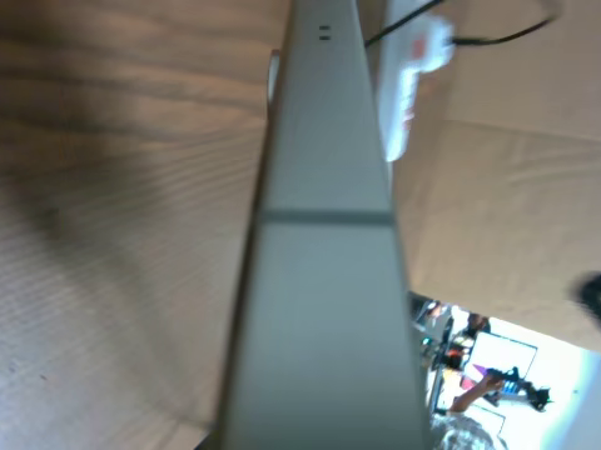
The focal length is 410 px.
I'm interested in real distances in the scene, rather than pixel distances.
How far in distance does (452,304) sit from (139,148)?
0.893 metres

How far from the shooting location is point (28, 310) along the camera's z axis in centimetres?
15.8

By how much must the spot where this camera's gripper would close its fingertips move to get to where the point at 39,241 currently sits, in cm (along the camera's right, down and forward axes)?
(-9.9, -2.7, 6.0)

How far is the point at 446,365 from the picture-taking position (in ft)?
7.945

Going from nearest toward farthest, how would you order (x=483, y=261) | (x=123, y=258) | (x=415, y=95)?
(x=123, y=258) < (x=415, y=95) < (x=483, y=261)

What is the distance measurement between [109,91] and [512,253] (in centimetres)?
85.6

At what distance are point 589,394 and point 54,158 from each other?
10.825 ft

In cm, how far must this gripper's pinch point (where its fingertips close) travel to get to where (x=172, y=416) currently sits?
20.5

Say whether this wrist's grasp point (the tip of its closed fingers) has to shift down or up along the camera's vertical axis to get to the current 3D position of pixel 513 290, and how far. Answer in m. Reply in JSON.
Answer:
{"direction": "down", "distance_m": 0.106}

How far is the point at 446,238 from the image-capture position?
2.982 feet

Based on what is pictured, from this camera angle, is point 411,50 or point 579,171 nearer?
point 411,50

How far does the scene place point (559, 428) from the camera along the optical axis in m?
2.673

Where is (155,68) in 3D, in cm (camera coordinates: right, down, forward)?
(-6.5, -7.0, 18.1)

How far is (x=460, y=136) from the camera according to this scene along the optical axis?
83.2cm

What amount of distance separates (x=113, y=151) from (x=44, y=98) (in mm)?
35

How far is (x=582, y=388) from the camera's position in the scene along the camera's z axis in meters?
2.588

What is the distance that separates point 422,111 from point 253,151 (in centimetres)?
45.7

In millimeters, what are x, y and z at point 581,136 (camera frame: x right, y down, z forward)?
(501, -157, 716)

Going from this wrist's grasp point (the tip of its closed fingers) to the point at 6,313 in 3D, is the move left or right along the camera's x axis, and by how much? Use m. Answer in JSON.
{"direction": "left", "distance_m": 0.109}

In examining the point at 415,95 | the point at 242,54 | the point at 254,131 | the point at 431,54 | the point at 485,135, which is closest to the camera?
the point at 242,54

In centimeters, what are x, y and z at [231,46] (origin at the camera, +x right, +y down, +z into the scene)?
(-3.8, -9.7, 22.1)

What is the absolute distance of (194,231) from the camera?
0.234 metres

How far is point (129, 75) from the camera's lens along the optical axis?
0.171 metres

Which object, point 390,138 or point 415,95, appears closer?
point 390,138

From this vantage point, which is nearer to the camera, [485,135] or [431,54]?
[431,54]

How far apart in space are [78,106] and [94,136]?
13 millimetres

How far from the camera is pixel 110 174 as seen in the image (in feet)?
0.575
